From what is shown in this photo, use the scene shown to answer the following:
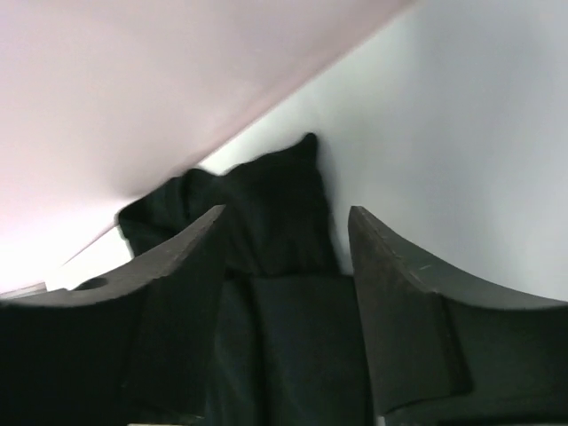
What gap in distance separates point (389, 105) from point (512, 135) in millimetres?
59

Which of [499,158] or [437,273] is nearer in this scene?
[437,273]

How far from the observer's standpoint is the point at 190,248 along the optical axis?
0.325 ft

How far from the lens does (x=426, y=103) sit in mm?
165

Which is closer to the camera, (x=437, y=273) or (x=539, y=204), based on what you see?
(x=437, y=273)

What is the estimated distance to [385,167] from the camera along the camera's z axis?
0.592ft

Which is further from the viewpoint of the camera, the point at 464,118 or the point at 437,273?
the point at 464,118

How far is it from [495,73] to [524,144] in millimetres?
33

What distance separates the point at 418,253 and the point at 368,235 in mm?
21

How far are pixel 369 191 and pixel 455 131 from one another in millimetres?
51

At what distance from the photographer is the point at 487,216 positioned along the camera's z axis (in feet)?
0.492

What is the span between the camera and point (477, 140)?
151mm

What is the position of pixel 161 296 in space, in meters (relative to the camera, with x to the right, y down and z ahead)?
(-0.028, 0.018, 0.077)

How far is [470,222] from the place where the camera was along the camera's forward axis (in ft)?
0.508

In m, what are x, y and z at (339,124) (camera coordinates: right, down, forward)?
(0.029, -0.052, 0.199)

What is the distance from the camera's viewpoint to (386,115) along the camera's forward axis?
17.9 centimetres

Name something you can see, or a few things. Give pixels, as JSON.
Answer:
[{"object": "bunched black cloth", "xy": [276, 223]}]

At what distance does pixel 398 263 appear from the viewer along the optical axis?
88 mm
